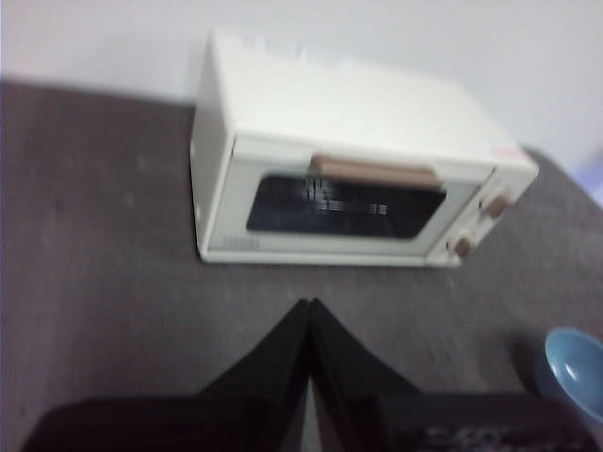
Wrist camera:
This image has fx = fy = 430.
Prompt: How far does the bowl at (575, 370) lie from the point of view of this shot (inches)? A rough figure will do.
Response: approx. 22 in

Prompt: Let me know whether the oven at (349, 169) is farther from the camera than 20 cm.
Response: yes

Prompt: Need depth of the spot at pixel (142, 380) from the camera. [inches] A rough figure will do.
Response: approx. 15 in

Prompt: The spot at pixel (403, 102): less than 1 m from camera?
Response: yes

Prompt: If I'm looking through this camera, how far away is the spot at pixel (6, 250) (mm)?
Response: approx. 435 mm

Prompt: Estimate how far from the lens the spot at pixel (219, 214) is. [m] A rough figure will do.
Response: approx. 0.43 m

